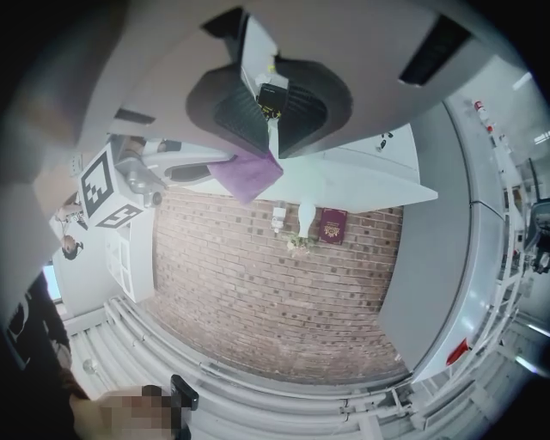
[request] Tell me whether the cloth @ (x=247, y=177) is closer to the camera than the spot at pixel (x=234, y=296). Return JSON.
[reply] {"value": true}
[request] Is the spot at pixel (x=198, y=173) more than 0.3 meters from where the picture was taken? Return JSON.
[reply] {"value": false}
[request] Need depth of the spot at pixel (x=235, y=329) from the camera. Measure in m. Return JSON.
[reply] {"value_m": 0.917}
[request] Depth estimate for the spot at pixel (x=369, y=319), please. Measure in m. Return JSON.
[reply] {"value_m": 0.739}
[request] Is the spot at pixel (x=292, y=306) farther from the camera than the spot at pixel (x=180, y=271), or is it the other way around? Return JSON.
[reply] {"value": "spot at pixel (x=180, y=271)"}
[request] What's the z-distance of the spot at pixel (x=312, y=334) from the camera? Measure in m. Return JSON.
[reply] {"value_m": 0.810}
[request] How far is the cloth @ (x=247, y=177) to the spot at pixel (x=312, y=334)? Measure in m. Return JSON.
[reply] {"value_m": 1.202}
